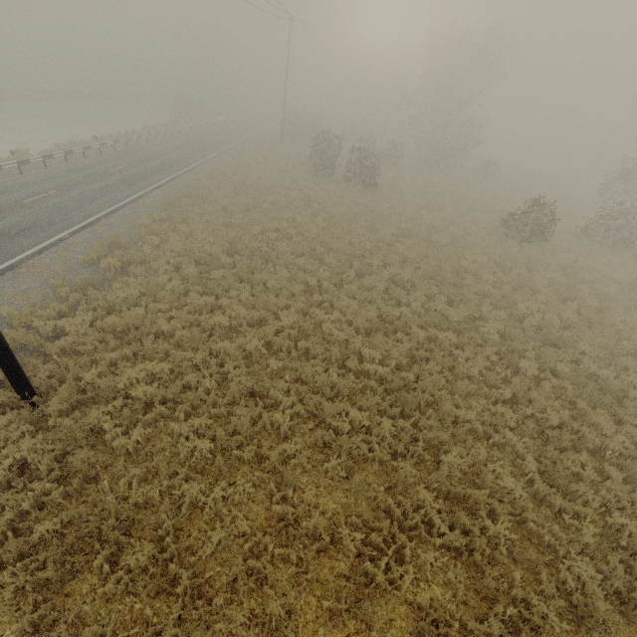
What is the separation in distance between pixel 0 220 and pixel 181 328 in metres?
11.3

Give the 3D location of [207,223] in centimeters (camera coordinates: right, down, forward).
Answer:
(-583, -499, 1673)

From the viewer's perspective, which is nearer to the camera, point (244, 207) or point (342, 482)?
point (342, 482)

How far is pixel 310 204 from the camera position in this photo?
21.5 metres

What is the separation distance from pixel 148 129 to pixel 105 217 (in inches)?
1165

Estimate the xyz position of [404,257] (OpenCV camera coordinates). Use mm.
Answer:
(4222, -3001, 15617)

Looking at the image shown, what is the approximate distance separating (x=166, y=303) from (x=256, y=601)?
28.1ft

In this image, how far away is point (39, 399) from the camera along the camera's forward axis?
716 cm

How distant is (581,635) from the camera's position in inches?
202

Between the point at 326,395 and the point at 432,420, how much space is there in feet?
9.04

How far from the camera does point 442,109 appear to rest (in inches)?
1356

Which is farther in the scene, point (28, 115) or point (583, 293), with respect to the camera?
point (28, 115)

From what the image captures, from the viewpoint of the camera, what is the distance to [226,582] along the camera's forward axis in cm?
515

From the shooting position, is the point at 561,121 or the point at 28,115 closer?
the point at 28,115

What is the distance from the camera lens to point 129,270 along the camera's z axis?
12055mm

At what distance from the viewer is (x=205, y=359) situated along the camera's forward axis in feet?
29.9

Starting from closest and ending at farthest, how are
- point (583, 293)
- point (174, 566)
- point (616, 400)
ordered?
point (174, 566) < point (616, 400) < point (583, 293)

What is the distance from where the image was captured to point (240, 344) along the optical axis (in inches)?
365

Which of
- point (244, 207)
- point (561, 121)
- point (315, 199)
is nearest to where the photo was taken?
point (244, 207)

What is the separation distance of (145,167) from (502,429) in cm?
2706

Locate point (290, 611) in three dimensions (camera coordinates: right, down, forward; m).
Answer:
(-0.44, 4.57, 4.96)

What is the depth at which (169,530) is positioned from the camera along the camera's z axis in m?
5.50
